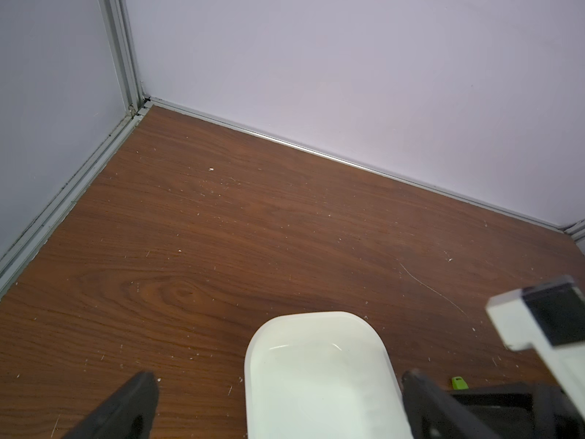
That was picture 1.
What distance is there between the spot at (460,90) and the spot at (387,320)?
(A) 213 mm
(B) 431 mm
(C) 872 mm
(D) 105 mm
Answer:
(B)
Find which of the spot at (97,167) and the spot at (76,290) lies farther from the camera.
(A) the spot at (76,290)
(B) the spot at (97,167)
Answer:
(B)
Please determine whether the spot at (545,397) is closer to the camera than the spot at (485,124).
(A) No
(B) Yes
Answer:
(B)
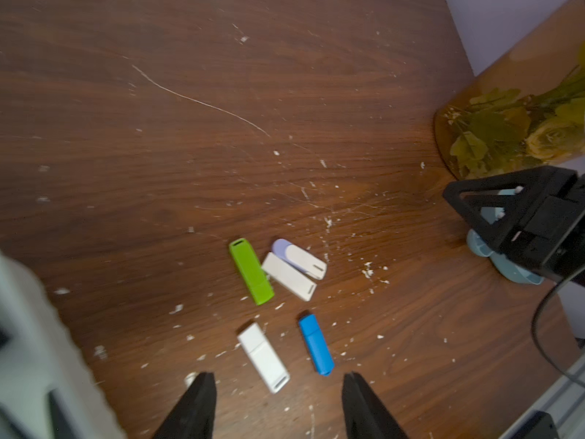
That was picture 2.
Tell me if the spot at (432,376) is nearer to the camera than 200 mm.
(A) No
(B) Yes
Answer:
(A)
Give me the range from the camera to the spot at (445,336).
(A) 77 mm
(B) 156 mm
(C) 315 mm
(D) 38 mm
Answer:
(C)
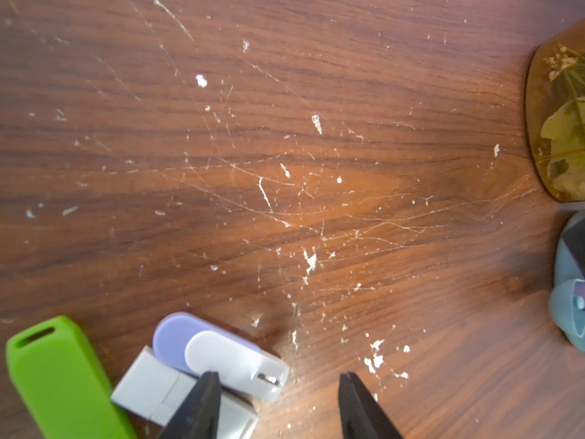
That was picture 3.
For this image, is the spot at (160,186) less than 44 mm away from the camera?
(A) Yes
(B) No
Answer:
(B)
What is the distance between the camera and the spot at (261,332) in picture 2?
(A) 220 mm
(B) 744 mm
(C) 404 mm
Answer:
(A)
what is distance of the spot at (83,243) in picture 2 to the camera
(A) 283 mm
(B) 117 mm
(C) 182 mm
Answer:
(C)
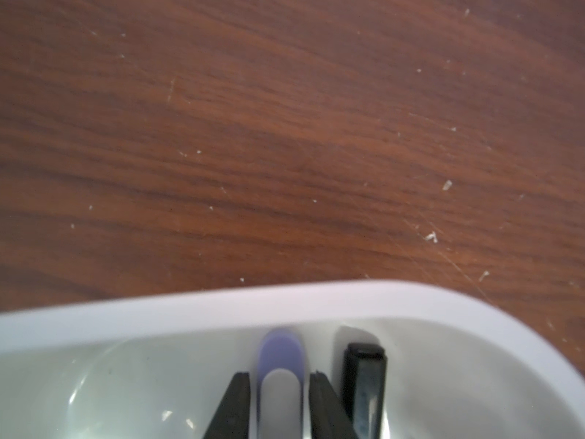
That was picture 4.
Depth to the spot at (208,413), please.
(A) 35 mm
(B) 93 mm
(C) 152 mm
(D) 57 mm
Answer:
(B)
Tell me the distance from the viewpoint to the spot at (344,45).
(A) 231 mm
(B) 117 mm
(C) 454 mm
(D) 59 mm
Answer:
(B)
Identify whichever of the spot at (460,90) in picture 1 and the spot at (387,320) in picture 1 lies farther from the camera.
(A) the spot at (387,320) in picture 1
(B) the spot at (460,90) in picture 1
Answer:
(B)
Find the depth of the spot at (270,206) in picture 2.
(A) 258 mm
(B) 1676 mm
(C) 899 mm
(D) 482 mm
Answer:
(A)
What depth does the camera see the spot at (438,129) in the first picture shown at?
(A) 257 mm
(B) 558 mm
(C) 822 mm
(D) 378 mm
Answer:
(B)
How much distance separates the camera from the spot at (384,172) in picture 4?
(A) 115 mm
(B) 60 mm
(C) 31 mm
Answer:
(A)
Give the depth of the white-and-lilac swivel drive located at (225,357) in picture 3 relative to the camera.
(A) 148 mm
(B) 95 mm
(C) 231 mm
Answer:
(B)
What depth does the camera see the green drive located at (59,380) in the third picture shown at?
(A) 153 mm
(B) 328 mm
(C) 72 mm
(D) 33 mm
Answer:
(C)
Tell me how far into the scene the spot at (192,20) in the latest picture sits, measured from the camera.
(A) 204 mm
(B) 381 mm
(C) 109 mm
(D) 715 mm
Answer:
(C)
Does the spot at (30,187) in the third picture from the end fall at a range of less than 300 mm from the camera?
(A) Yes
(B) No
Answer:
(A)
